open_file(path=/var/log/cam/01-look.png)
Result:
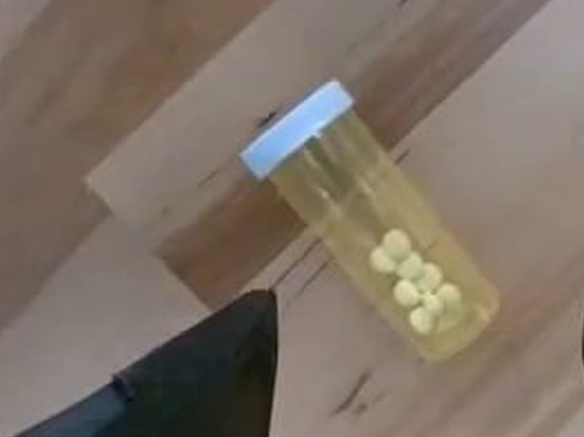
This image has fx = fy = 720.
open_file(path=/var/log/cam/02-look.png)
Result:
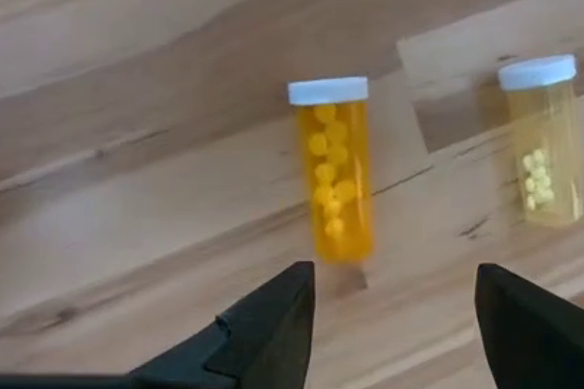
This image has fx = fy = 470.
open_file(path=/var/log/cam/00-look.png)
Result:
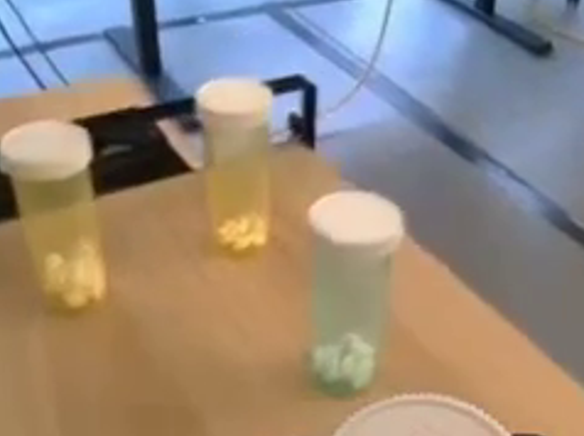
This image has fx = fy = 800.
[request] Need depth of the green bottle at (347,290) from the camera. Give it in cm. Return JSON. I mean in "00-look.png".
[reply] {"result_cm": 23.1}
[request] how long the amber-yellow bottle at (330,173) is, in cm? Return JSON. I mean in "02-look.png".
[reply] {"result_cm": 6.4}
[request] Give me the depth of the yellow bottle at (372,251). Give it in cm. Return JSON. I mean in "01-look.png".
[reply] {"result_cm": 16.9}
